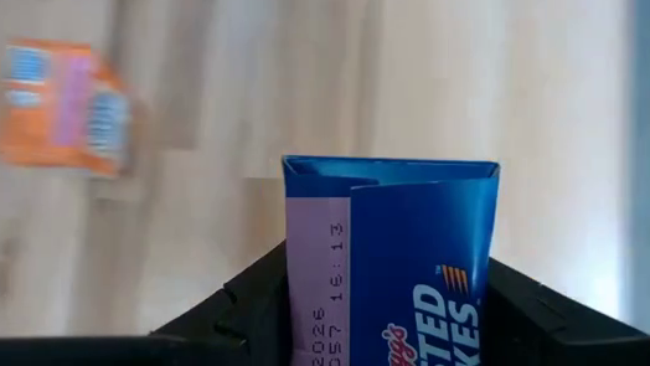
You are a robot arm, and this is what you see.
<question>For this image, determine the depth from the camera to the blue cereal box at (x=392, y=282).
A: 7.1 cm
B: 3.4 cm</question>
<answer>A</answer>
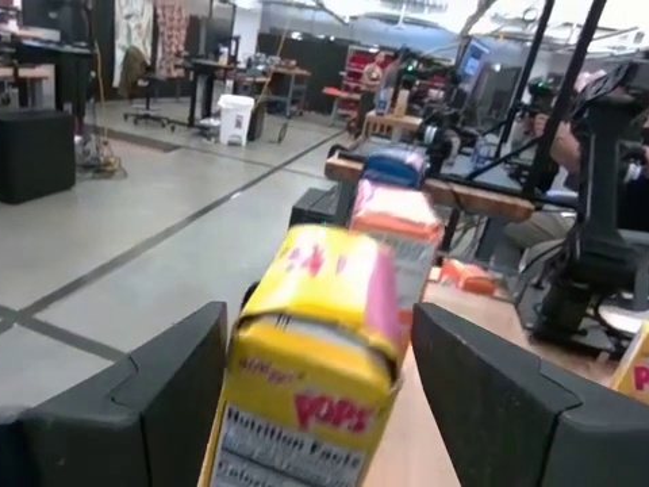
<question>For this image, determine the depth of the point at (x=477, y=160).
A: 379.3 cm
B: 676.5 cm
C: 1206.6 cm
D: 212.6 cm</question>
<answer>D</answer>
